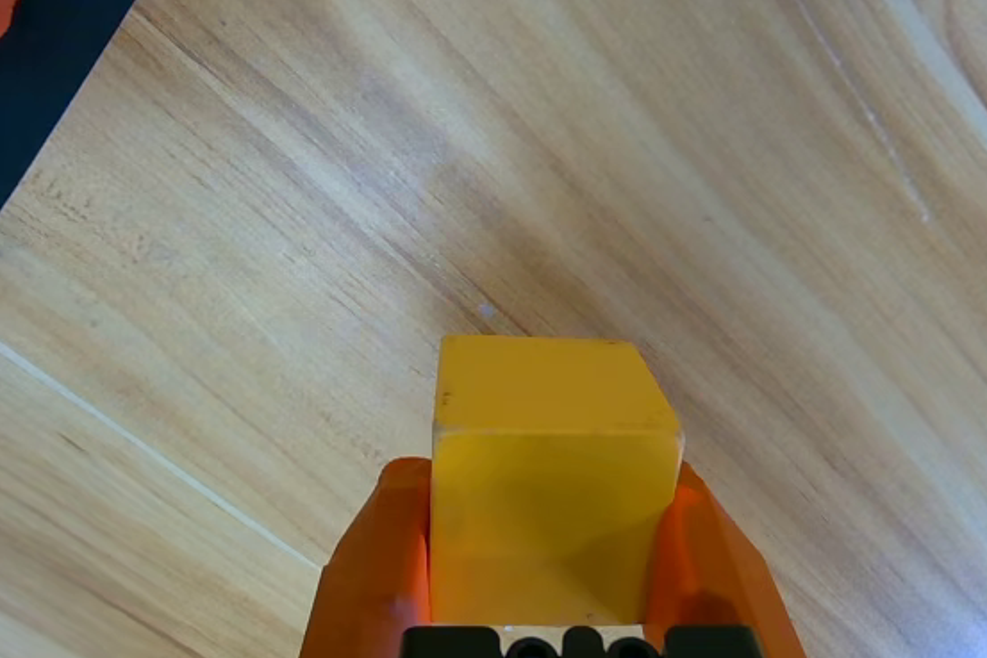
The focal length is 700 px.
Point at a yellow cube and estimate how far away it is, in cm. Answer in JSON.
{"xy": [557, 434], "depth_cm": 11.3}
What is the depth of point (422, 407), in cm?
19.9
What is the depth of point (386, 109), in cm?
16.3
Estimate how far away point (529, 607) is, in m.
0.128
